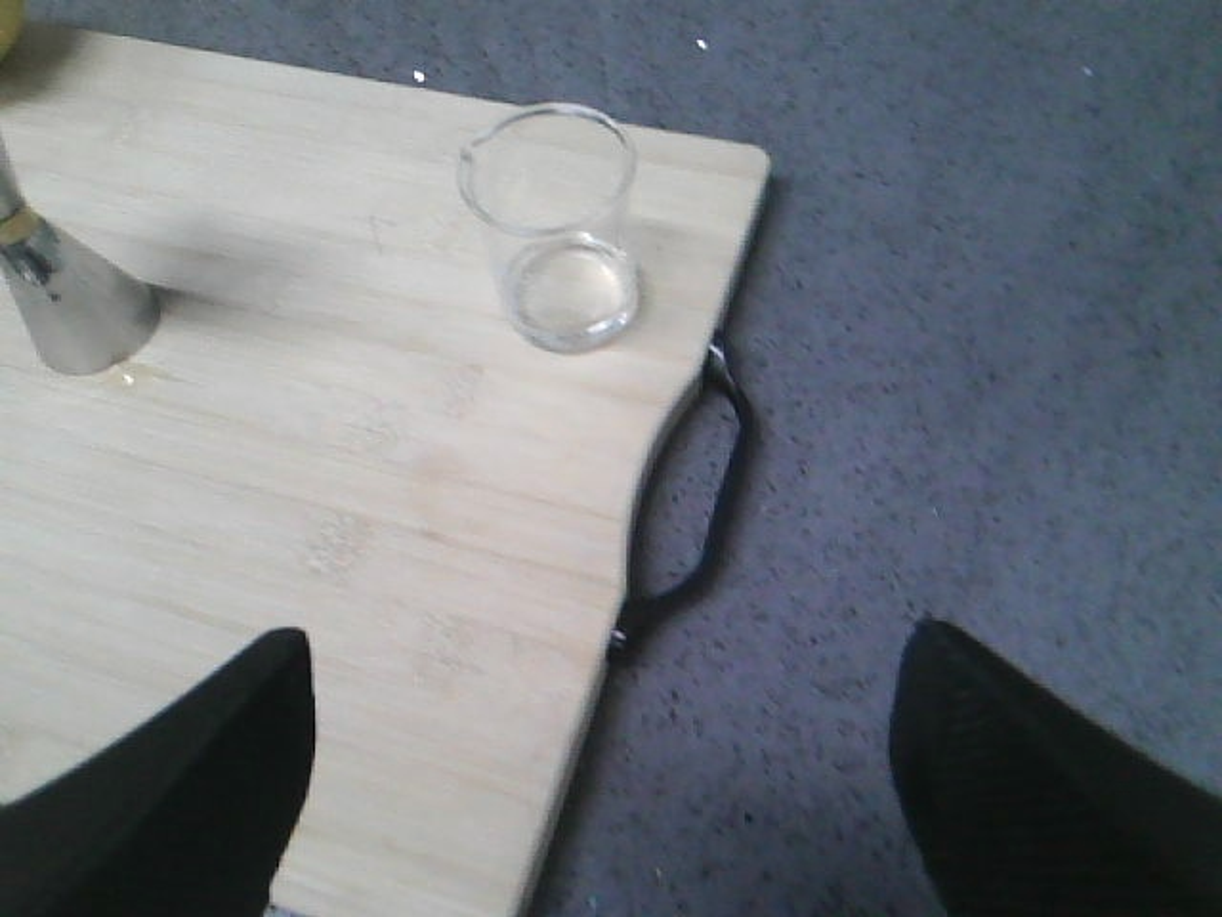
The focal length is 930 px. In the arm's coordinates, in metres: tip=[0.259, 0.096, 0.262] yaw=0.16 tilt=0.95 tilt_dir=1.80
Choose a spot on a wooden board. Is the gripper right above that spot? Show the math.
Wooden board: pixel (337, 453)
Spot straight below the gripper: (680, 880)
Offset right in the picture ≈ -0.096 m
Offset up in the picture ≈ 0.117 m
Picture right, in the arm's axes = (cos(yaw), sin(yaw)) = (cos(0.16), sin(0.16)) = (0.987, 0.159)
Picture up, in the arm's axes = (-sin(yaw), cos(yaw)) = (-0.159, 0.987)
Move = offset right × picture right + offset up × picture up = -0.096 × (0.987, 0.159) + 0.117 × (-0.159, 0.987) = (-0.113, 0.100) m
Target = tip + move = (0.259, 0.096) + (-0.113, 0.100) = (0.146, 0.196) m
Length of the move = √((-0.113)² + 0.100²) = 0.151 m
Lined up (within 0.02 m)? 0.151 ≥ 0.02, so no
